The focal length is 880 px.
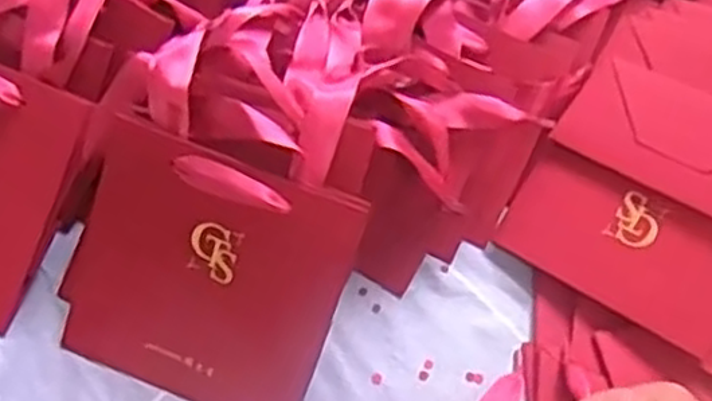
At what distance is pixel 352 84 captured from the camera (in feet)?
1.518

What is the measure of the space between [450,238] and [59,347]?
0.236 meters

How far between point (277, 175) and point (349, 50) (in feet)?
0.330

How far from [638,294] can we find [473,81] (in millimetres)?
155

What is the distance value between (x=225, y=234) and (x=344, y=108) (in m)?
0.091

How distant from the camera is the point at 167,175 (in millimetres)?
467

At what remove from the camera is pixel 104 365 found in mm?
499

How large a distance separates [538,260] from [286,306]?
15.6 cm

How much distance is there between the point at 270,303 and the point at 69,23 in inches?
7.69

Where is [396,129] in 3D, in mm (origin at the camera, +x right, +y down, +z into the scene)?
(23, -40, 495)

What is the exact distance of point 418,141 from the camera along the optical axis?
50.7 centimetres

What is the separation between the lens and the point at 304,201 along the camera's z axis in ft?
1.477

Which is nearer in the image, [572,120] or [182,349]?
[182,349]

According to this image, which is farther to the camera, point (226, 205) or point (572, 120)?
point (572, 120)

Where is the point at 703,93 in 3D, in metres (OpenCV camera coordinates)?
(0.210, -0.065, 0.524)

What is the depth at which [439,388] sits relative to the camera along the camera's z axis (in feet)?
1.627

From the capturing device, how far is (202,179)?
46.2 centimetres

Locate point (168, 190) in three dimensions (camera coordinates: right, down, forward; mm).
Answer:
(-99, -5, 469)

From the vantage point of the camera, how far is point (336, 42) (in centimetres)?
50.8

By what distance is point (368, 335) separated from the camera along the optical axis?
1.665 ft
